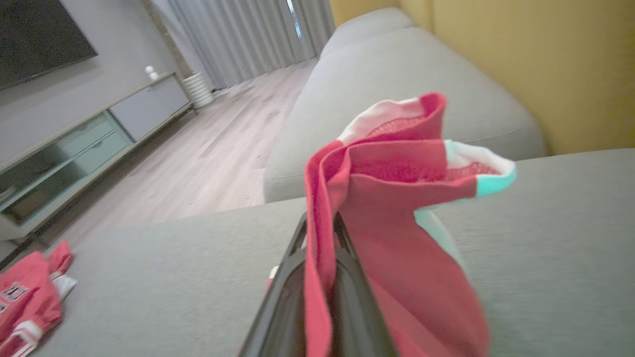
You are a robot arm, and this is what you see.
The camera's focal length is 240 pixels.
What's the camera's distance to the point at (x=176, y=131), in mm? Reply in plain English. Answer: The point at (x=176, y=131) lies at roughly 2567 mm from the camera.
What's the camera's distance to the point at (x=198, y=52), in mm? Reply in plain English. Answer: The point at (x=198, y=52) lies at roughly 3383 mm from the camera.
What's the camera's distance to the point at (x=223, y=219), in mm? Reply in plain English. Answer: The point at (x=223, y=219) lies at roughly 398 mm from the camera.
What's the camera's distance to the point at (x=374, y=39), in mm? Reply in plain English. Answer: The point at (x=374, y=39) lies at roughly 1116 mm from the camera.
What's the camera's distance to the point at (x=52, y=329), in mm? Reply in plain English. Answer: The point at (x=52, y=329) lies at roughly 312 mm from the camera.
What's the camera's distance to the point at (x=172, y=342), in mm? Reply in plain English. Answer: The point at (x=172, y=342) lies at roughly 237 mm from the camera.
